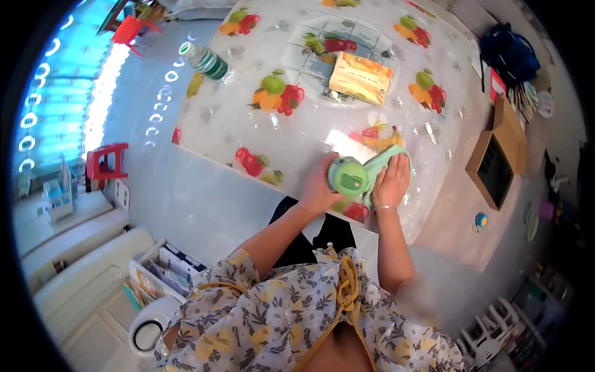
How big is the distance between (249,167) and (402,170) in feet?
1.264

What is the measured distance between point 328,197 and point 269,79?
331 mm

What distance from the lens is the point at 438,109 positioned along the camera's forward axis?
399 mm

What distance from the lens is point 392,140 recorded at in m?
0.434

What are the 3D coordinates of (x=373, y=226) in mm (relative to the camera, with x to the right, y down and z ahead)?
(189, 94, 479)

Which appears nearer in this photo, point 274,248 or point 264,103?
point 274,248

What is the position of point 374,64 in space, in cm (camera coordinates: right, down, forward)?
(16.0, -28.4, 33.4)

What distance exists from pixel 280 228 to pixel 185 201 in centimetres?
132.9

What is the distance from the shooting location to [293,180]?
0.475m

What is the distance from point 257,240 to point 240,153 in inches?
9.85

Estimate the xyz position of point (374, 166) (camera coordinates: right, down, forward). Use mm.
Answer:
(175, -62, 439)

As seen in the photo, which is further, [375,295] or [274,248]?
[274,248]

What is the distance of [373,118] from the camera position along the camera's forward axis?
42.4cm

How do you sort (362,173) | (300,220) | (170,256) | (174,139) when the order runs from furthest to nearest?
(170,256) > (174,139) > (300,220) > (362,173)

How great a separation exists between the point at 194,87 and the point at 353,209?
57.2 centimetres

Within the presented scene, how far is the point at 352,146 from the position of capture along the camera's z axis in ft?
1.459

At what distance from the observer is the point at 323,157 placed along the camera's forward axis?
17.92 inches

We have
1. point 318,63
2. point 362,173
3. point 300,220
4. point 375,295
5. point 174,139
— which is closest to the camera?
point 375,295

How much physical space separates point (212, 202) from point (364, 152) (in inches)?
48.51

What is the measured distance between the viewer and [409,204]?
1.527 feet

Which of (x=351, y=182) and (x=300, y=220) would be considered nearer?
(x=351, y=182)

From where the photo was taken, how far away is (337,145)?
447 millimetres

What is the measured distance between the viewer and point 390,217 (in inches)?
15.69
